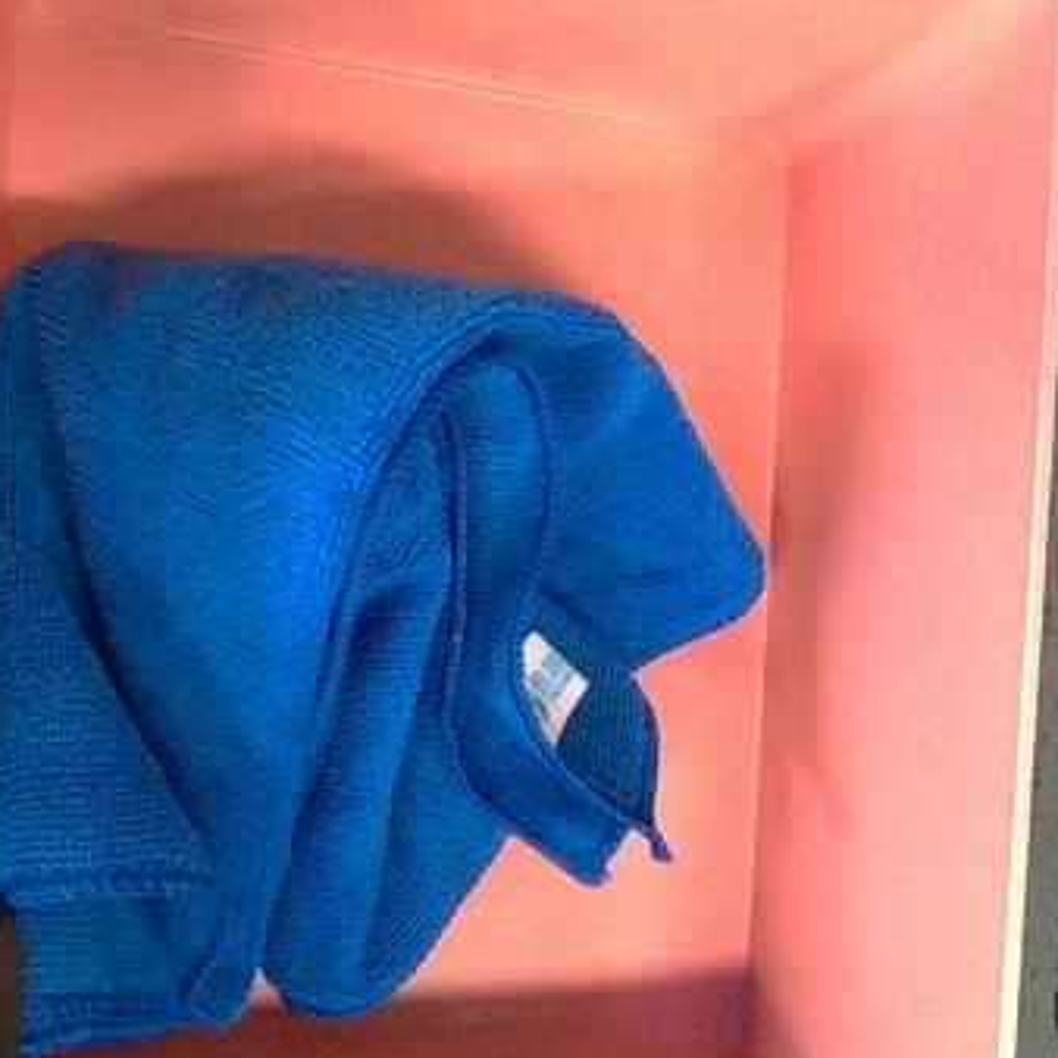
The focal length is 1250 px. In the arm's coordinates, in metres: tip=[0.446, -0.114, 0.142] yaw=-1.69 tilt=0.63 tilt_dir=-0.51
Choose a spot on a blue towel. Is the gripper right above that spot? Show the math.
Blue towel: pixel (308, 658)
Going straight down, the gripper lands at: (234, 800)
Error right in the image ≈ 0.014 m
Error up in the image ≈ 0.030 m
Image right, in the arm's axes = (cos(yaw), sin(yaw)) = (cos(-1.69), sin(-1.69)) = (-0.119, -0.993)
Image up, in the arm's axes = (-sin(yaw), cos(yaw)) = (0.993, -0.119)
Move = error right × image right + error up × image up = 0.014 × (-0.119, -0.993) + 0.030 × (0.993, -0.119) = (0.028, -0.017) m
Target = tip + move = (0.446, -0.114) + (0.028, -0.017) = (0.474, -0.131) m
Length of the move = √(0.028² + (-0.017)²) = 0.033 m
Lined up (within 0.02 m)? 0.033 ≥ 0.02, so no
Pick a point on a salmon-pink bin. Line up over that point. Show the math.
Salmon-pink bin: pixel (915, 518)
Going straight down, the gripper lands at: (234, 800)
Error right in the image ≈ 0.160 m
Error up in the image ≈ 0.069 m
Image right, in the arm's axes = (cos(yaw), sin(yaw)) = (cos(-1.69), sin(-1.69)) = (-0.119, -0.993)
Image up, in the arm's axes = (-sin(yaw), cos(yaw)) = (0.993, -0.119)
Move = error right × image right + error up × image up = 0.160 × (-0.119, -0.993) + 0.069 × (0.993, -0.119) = (0.049, -0.167) m
Target = tip + move = (0.446, -0.114) + (0.049, -0.167) = (0.495, -0.281) m
Length of the move = √(0.049² + (-0.167)²) = 0.174 m
Already lined up (within 0.02 m)? 0.174 ≥ 0.02, so no
